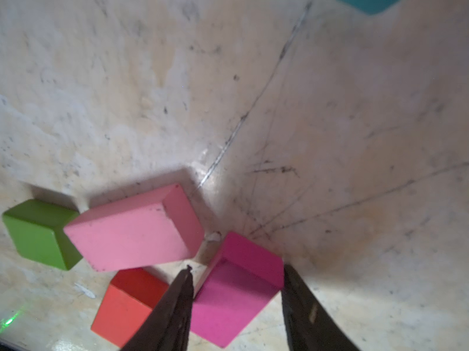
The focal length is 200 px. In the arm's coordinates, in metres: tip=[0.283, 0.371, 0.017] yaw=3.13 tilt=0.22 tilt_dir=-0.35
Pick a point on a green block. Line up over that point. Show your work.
Green block: at (36, 221)
Spot straight below the gripper: (234, 285)
Error right in the image ≈ -0.099 m
Error up in the image ≈ 0.025 m
Image right, in the arm's axes = (cos(yaw), sin(yaw)) = (cos(3.13), sin(3.13)) = (-1.000, 0.012)
Image up, in the arm's axes = (-sin(yaw), cos(yaw)) = (-0.012, -1.000)
Move = error right · image right + error up · image up = -0.099 · (-1.000, 0.012) + 0.025 · (-0.012, -1.000) = (0.099, -0.026) m
Target = tip + move = (0.283, 0.371) + (0.099, -0.026) = (0.382, 0.345) m
Distance to move = √(0.099² + (-0.026)²) = 0.102 m
Lined up before moving (within 0.02 m)? 0.102 ≥ 0.02, so no
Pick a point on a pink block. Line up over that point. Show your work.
Pink block: at (141, 230)
Spot straight below the gripper: (234, 285)
Error right in the image ≈ -0.037 m
Error up in the image ≈ 0.032 m
Image right, in the arm's axes = (cos(yaw), sin(yaw)) = (cos(3.13), sin(3.13)) = (-1.000, 0.012)
Image up, in the arm's axes = (-sin(yaw), cos(yaw)) = (-0.012, -1.000)
Move = error right · image right + error up · image up = -0.037 · (-1.000, 0.012) + 0.032 · (-0.012, -1.000) = (0.037, -0.032) m
Target = tip + move = (0.283, 0.371) + (0.037, -0.032) = (0.320, 0.339) m
Distance to move = √(0.037² + (-0.032)²) = 0.049 m
Lined up before moving (within 0.02 m)? 0.049 ≥ 0.02, so no
